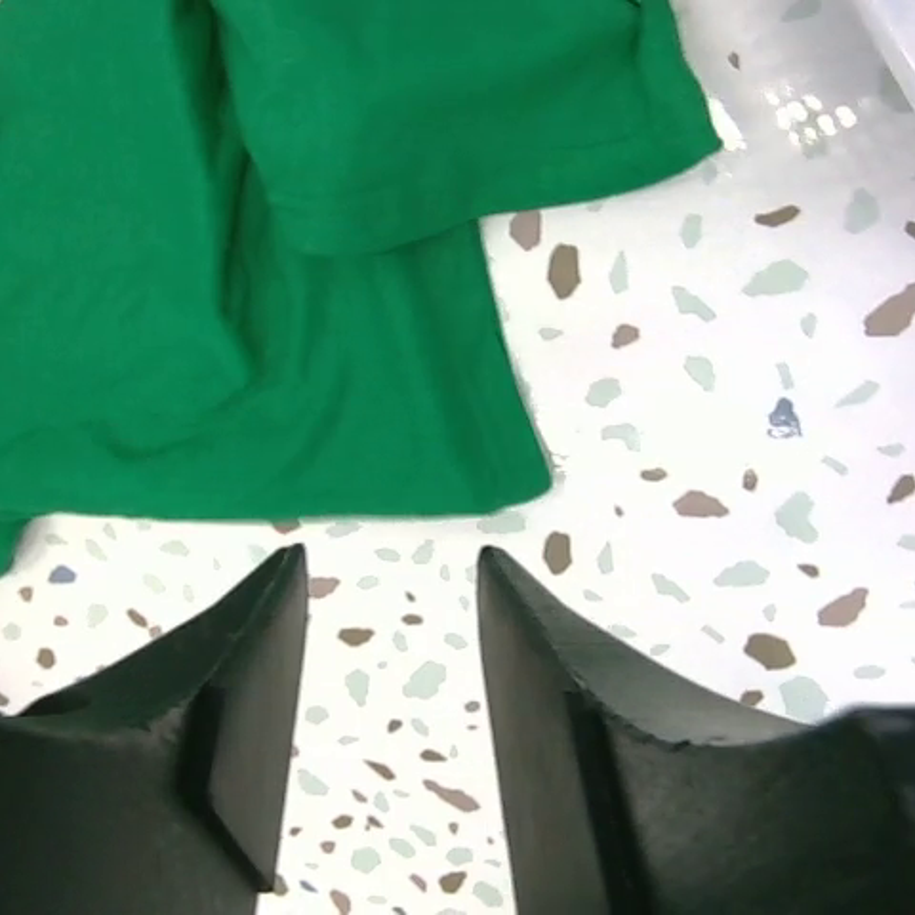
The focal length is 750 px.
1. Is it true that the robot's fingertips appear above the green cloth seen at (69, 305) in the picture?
No.
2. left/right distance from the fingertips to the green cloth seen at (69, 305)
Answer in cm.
Around 14.1 cm to the left.
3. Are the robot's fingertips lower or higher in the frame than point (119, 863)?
The robot's fingertips are higher in the frame.
